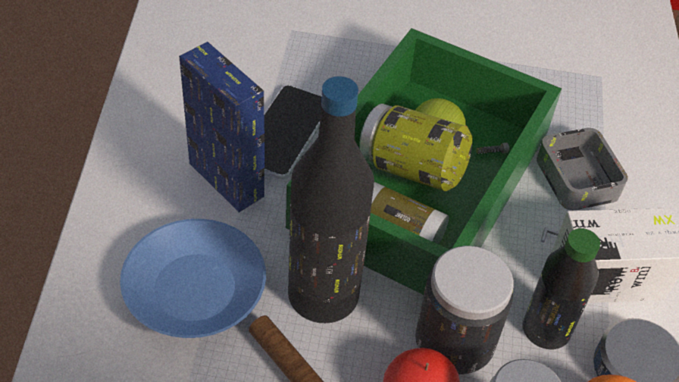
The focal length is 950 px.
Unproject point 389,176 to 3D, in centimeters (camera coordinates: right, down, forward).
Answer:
(5.8, -1.7, 111.8)

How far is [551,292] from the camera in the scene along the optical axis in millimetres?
917

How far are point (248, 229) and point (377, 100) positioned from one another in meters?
0.222

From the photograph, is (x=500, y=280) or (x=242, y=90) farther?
(x=242, y=90)

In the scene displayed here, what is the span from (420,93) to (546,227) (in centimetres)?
24.5

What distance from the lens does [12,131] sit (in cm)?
202.5

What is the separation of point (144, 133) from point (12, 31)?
1.241 meters

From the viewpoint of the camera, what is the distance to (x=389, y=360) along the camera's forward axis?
964 millimetres

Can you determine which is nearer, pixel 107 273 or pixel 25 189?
pixel 107 273

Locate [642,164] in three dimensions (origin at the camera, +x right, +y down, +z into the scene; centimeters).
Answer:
(36.9, -3.2, 115.8)

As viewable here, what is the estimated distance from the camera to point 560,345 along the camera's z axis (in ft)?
3.213

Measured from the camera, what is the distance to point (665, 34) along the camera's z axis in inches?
51.90

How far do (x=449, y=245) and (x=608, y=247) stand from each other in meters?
0.175

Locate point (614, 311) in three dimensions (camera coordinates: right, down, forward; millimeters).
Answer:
(294, 129, 1018)

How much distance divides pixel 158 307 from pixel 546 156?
481mm

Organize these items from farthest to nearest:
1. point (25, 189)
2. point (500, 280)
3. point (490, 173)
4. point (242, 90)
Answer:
1. point (25, 189)
2. point (490, 173)
3. point (242, 90)
4. point (500, 280)

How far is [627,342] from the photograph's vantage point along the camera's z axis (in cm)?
95.3

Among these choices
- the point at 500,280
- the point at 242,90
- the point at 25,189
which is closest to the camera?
the point at 500,280

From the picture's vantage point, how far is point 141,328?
3.187 feet

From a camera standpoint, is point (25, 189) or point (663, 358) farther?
point (25, 189)

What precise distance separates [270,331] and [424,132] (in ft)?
0.888

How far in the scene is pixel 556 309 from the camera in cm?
92.8

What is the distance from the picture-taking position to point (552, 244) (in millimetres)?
1071
